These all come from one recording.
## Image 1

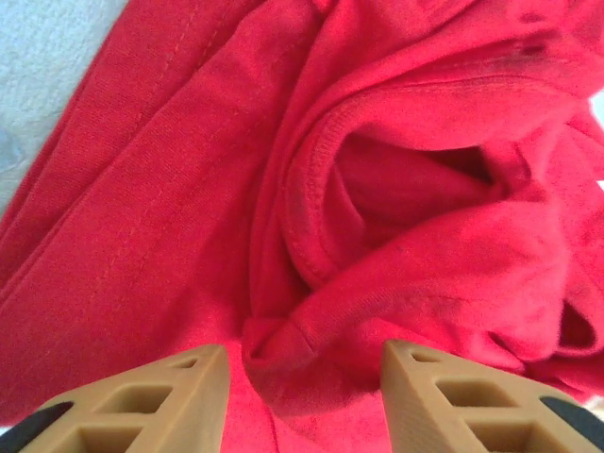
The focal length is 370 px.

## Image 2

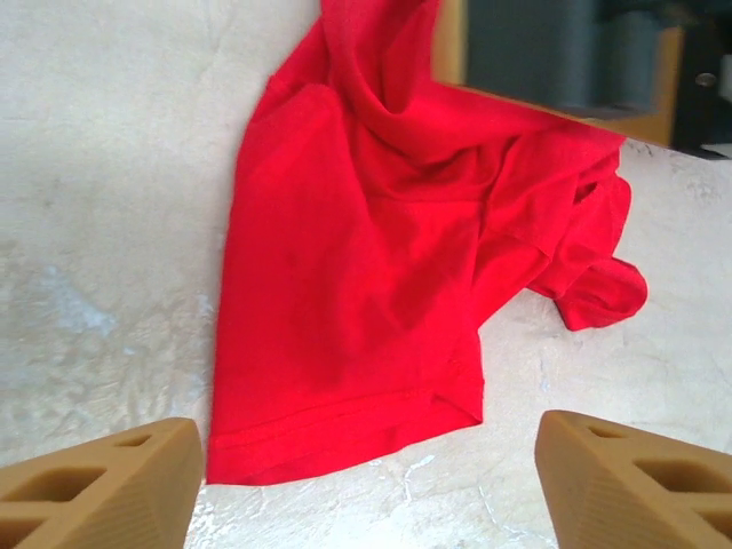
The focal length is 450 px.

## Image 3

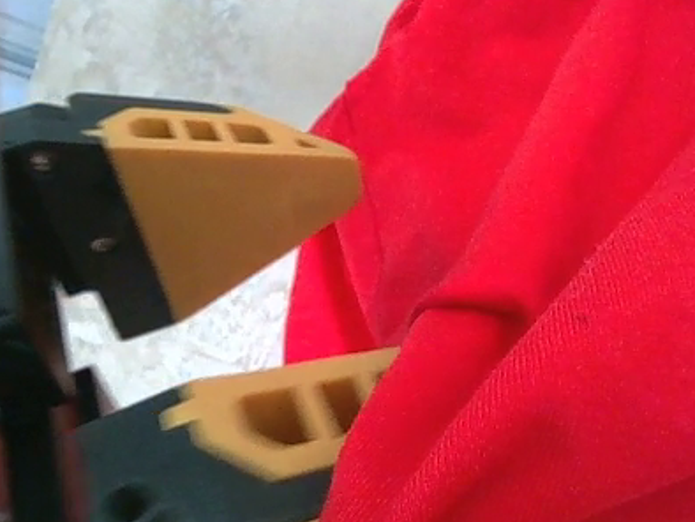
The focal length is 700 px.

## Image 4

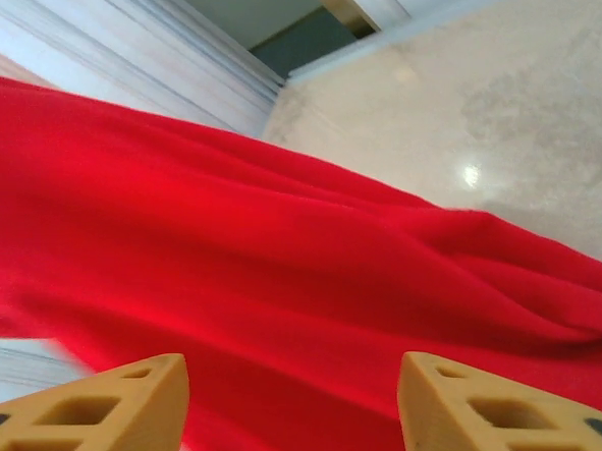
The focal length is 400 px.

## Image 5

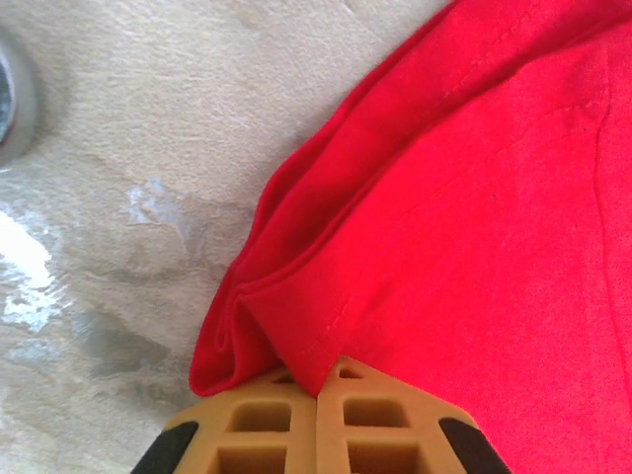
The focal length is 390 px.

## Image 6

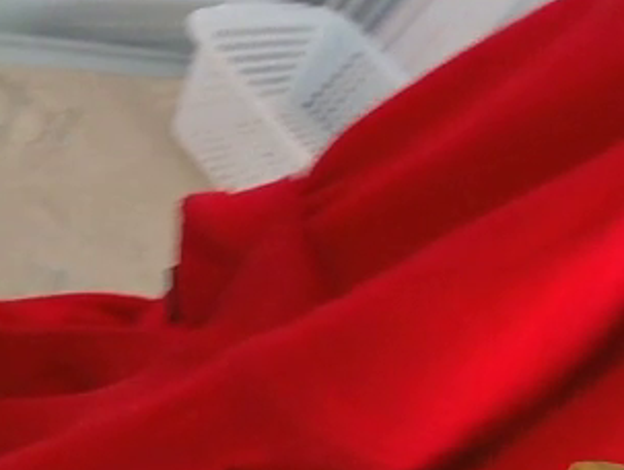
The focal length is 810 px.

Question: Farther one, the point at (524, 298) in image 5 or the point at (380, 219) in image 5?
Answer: I'd go with the point at (524, 298) in image 5.

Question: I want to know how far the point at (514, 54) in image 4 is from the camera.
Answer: Roughly 16.4 inches.

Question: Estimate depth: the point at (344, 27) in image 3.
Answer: Close to 13.9 inches.

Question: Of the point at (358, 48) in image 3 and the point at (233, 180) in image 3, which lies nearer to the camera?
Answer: The point at (233, 180) in image 3 is closest.

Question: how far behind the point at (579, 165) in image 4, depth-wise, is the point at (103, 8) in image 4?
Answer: About 13.8 inches.

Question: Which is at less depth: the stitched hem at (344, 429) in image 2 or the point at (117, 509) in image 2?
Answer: The point at (117, 509) in image 2 is nearer.

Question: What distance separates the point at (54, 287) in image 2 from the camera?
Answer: Its depth is about 7.0 inches.

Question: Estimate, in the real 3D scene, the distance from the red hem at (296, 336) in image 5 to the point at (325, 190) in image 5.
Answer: It comes to 1.2 inches.

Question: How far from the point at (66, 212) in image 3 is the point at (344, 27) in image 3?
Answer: It's about 9.1 inches.

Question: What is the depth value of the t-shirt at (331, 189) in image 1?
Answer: 4.0 inches.

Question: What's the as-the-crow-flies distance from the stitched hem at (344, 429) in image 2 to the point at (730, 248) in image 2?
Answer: Around 16.5 inches.

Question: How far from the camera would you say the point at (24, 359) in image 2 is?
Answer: About 6.6 inches from the camera.

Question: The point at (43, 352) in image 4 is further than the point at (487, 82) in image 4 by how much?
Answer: Around 8.7 inches deeper.

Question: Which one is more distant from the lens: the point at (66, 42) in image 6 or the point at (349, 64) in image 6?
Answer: The point at (349, 64) in image 6, by depth.

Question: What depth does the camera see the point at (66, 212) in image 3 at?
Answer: I'd say 6.2 inches.

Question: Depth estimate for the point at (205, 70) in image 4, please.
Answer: Looks like 31.0 inches.

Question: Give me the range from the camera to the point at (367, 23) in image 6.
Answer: 33.7 inches, roughly.

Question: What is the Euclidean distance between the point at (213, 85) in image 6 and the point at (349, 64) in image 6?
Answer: Just about 9.3 inches.

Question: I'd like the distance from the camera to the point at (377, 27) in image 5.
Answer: Somewhere near 3.1 inches.

